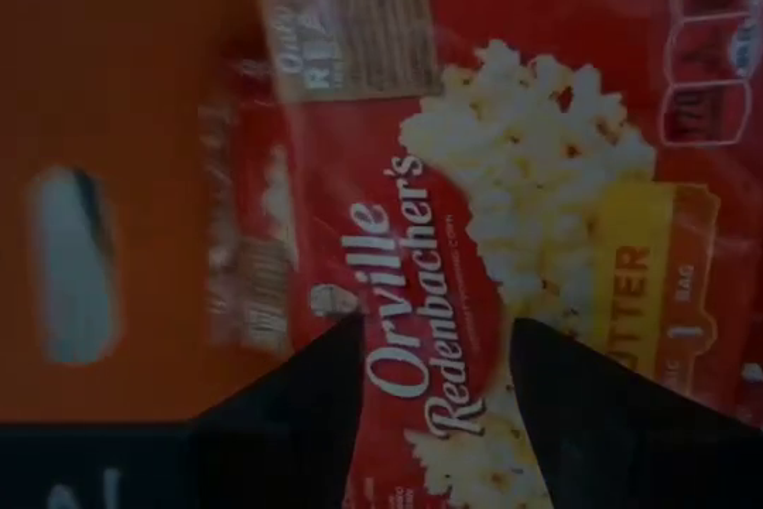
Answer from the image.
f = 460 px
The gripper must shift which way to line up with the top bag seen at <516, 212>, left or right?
right
